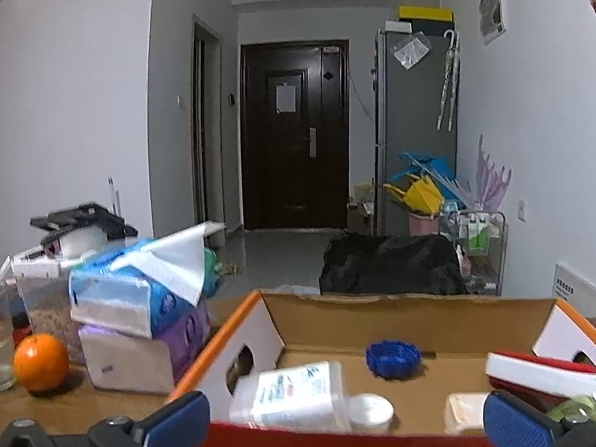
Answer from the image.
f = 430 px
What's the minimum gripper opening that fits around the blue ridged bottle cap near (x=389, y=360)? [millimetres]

52 millimetres.

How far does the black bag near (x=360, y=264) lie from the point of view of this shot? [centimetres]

148.4 centimetres.

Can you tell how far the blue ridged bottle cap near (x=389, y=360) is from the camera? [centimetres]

40.8 centimetres.

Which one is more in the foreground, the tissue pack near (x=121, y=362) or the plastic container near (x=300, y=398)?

The plastic container.

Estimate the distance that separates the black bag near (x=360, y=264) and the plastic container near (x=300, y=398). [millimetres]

1211 millimetres.

